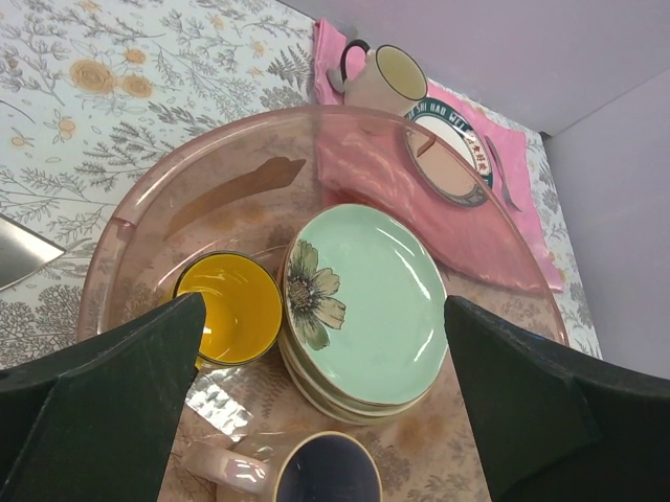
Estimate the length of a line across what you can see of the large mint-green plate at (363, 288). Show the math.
Physical size ≈ 19.2 cm
Edges: (362, 206), (367, 401)
Size in the image = √((367 − 362)² + (401 − 206)²) = 195 px
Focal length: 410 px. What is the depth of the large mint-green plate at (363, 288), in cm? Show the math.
Depth = focal length × physical size ÷ size in the image = 410 × 19.2 ÷ 195 = 40.4 cm
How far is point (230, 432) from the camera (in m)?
0.363
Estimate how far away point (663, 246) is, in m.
0.731
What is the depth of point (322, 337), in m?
0.364
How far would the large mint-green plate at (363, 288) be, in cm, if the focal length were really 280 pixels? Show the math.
Depth = focal length × physical size ÷ size in the image = 280 × 19.2 ÷ 195 = 27.6 cm
